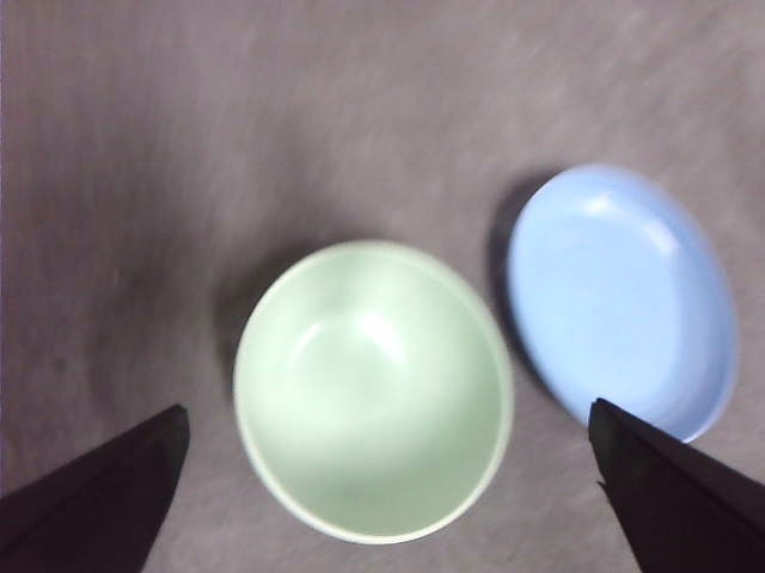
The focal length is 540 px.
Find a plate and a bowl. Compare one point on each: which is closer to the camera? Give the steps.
Plate: pixel (623, 300), depth ≈ 40.0 cm
Bowl: pixel (372, 392), depth ≈ 30.4 cm
Depths: 30.4 < 40.0
Answer: bowl
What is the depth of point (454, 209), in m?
0.369
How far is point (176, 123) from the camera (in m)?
0.308
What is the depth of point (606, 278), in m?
0.399
